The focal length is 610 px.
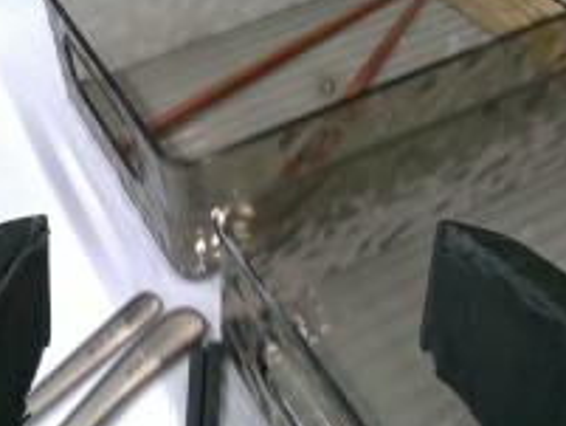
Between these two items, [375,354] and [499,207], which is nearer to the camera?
[375,354]

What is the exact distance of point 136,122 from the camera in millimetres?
217

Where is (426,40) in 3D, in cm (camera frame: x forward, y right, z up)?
(38.1, 8.2, 10.2)

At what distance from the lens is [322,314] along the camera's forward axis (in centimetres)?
26.1

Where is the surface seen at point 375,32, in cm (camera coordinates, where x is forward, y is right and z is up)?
(38.1, 5.4, 10.8)

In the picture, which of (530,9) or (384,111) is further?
(530,9)

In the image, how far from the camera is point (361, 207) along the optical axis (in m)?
0.245

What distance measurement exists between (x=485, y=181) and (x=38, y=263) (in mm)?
240

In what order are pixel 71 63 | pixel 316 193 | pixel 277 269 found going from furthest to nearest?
1. pixel 71 63
2. pixel 277 269
3. pixel 316 193

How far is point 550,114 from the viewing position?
10.80 inches

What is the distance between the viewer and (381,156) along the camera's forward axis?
22.6cm

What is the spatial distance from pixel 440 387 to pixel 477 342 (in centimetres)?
16.4

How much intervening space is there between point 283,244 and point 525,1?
240 mm

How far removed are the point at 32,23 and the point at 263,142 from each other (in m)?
0.242

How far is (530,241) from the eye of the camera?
0.294 metres

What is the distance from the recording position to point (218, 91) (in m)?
0.335

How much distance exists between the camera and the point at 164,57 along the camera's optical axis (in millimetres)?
359

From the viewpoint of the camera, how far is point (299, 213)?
0.223 metres

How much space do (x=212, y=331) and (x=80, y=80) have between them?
0.144m

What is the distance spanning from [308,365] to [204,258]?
0.102m

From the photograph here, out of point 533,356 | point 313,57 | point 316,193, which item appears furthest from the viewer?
point 313,57

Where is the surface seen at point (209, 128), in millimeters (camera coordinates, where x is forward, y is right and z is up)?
(324, -40, 45)

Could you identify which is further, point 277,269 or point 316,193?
point 277,269
